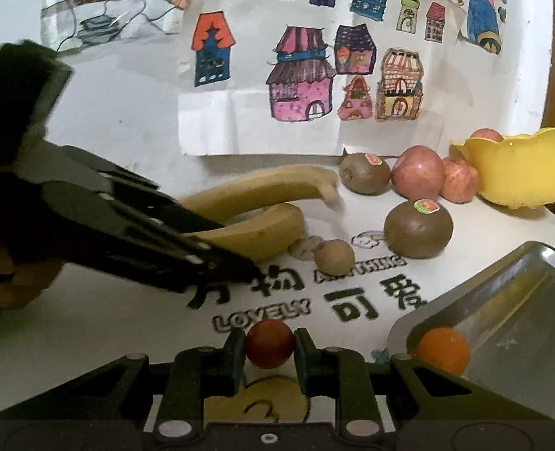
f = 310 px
**For this image, determine the depth of the spot at [36, 385]. [m] Number only.**
0.130

**Please verify whether the lens is less than 0.2 m from the spot at [138, 242].**
yes

**What's the z-distance of the spot at [34, 389] from the camera? [m] Number only.**
0.128

**What's the camera depth reading for the spot at [230, 308]? [m] Number only.**
0.204

**am i right that the spot at [412, 306] is further from camera than the spot at [275, 180]**
no

**What is the Euclidean distance between the spot at [120, 132] and the spot at [412, 306]? [m] Number only.**
0.316

**Does the spot at [120, 132] fall at a range of less than 0.62 m from the camera?**
yes

**Estimate the real-world distance between the spot at [138, 242] and the spot at [36, 385]. [m] Number only.**
0.115

